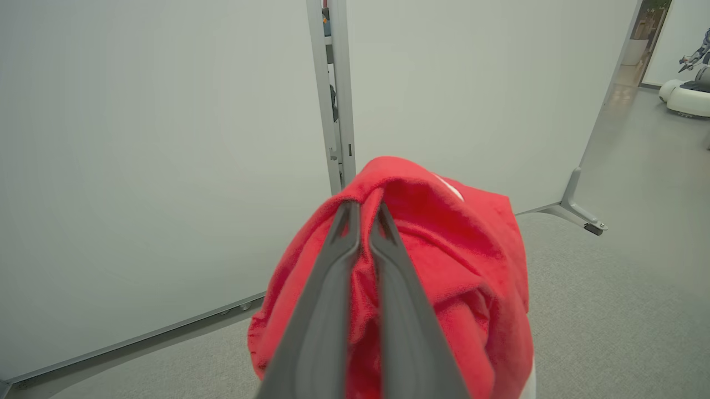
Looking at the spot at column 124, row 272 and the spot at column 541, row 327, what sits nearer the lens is the spot at column 541, row 327.
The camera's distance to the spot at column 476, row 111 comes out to 857 millimetres.
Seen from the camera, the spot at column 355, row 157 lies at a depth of 777 millimetres.
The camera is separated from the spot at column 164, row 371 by 375 millimetres.
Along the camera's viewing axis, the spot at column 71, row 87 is 465 millimetres out.
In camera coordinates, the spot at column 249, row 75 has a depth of 576 millimetres.
